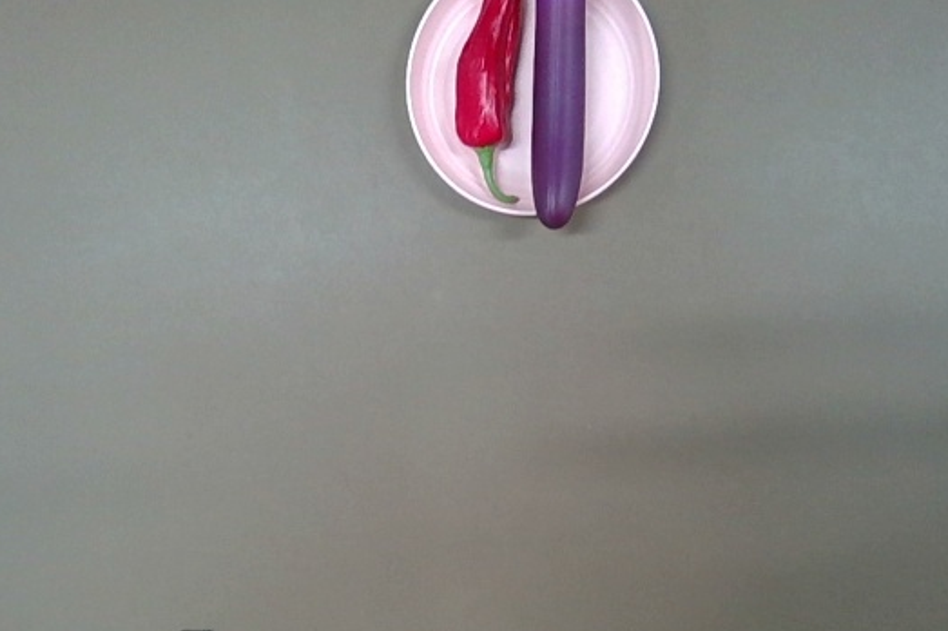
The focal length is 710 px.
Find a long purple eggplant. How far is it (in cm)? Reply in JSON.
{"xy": [561, 0], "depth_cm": 50.3}
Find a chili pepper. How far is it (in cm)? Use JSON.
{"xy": [488, 60], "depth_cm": 53.4}
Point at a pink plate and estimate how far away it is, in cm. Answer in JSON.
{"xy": [620, 40], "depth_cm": 55.2}
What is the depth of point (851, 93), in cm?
56.0
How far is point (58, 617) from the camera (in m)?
0.71
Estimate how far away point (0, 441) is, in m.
0.67
